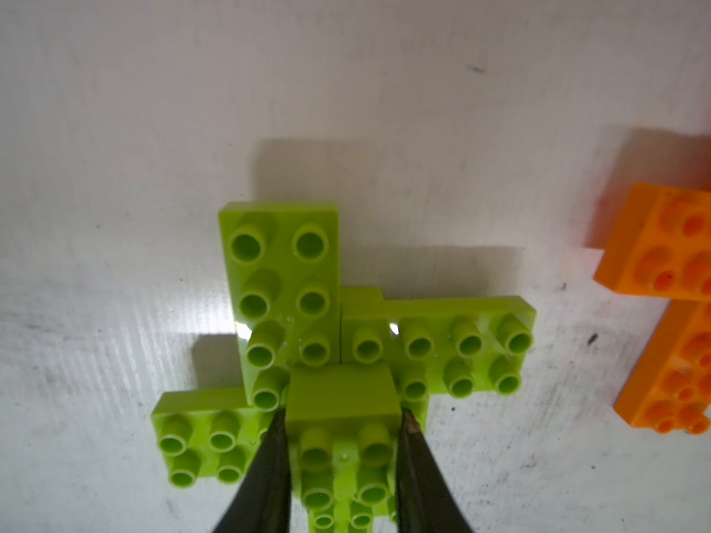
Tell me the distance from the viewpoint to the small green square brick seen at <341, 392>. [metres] Around 0.087 m.
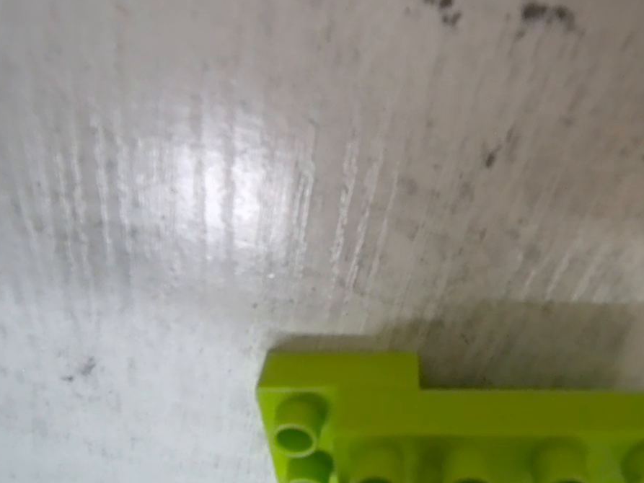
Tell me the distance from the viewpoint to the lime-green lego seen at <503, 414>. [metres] Around 0.082 m.
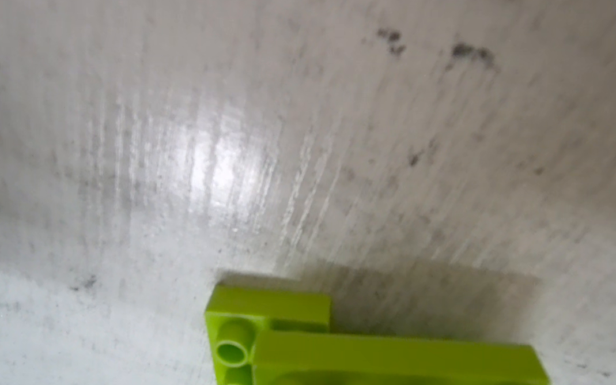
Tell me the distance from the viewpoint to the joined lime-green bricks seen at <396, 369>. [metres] Around 0.085 m.
